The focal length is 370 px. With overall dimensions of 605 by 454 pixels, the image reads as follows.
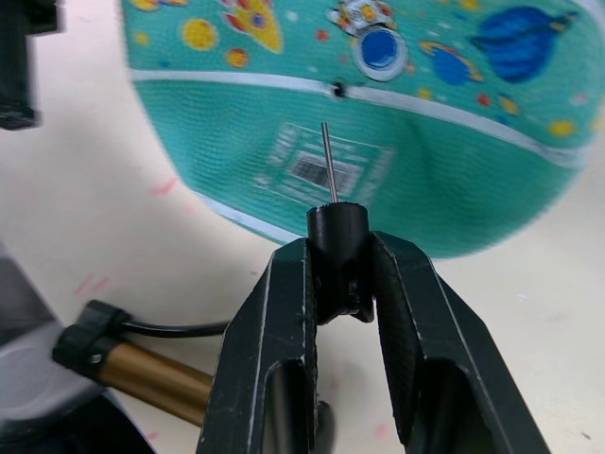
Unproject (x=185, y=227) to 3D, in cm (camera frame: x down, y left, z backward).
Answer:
(0.2, 8.0, -25.0)

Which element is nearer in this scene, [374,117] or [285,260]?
[285,260]

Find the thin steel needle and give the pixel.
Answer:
(328, 162)

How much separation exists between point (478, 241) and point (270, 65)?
4.13 inches

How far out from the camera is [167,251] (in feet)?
0.825

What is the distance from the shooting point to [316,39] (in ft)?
0.465

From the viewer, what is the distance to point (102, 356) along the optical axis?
23.6 cm

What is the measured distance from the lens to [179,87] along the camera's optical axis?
0.151 m

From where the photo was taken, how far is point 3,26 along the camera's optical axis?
11.9cm

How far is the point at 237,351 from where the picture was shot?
0.062 meters

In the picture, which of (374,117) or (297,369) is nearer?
(297,369)

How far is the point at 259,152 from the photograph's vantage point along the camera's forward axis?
0.529 ft

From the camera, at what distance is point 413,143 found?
135 millimetres

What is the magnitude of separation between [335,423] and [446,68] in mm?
189

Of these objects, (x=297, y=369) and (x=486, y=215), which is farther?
(x=486, y=215)

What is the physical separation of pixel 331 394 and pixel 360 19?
187 millimetres

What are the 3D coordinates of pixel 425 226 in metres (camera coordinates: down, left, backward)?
(0.001, -0.043, -0.131)

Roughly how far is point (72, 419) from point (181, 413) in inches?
9.50
